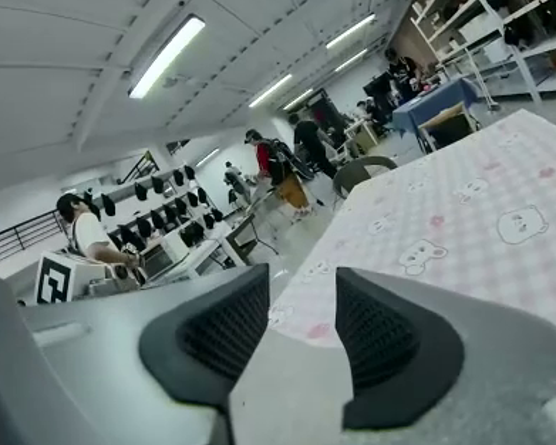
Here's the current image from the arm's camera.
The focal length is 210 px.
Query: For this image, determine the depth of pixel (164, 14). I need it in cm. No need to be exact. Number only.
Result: 117
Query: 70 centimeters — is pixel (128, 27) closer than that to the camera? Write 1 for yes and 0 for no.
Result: 0
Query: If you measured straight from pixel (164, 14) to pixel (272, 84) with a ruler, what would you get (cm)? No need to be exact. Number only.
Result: 309
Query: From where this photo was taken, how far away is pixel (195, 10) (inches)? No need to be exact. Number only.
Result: 57
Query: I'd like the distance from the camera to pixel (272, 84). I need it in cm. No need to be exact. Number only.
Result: 388
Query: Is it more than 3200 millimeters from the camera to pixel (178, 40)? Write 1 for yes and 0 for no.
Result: 0
